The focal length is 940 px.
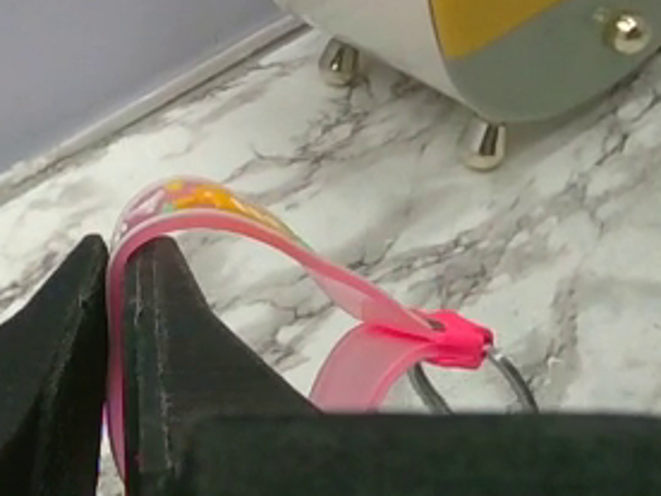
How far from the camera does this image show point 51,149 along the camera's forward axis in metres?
0.610

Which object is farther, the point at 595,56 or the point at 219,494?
the point at 595,56

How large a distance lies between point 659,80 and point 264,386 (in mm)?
532

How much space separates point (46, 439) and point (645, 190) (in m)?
0.472

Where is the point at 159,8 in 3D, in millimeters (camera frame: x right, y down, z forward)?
(-117, -164, 625)

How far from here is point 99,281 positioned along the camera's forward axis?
0.124 meters

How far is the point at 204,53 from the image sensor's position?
662 mm

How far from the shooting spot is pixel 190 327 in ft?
0.337

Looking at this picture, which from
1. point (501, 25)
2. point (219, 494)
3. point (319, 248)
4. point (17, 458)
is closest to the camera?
point (219, 494)

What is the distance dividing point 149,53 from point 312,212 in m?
0.194

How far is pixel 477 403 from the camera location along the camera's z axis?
16.96 inches

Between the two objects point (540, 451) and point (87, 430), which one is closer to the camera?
point (540, 451)

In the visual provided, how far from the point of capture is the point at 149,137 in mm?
602

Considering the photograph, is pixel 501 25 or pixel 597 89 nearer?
pixel 501 25

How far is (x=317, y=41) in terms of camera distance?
0.653 m

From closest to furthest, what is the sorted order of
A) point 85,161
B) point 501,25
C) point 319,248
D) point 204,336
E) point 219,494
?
1. point 219,494
2. point 204,336
3. point 501,25
4. point 319,248
5. point 85,161

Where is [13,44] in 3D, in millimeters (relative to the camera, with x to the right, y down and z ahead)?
(-202, -129, 569)

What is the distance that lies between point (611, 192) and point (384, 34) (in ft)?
0.464

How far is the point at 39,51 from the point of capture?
0.583 meters

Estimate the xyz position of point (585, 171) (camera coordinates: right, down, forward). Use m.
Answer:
(0.133, -0.042, 0.525)

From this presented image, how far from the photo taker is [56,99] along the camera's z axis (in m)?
0.609

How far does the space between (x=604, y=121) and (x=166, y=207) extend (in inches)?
17.88

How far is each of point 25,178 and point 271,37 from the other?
0.204m
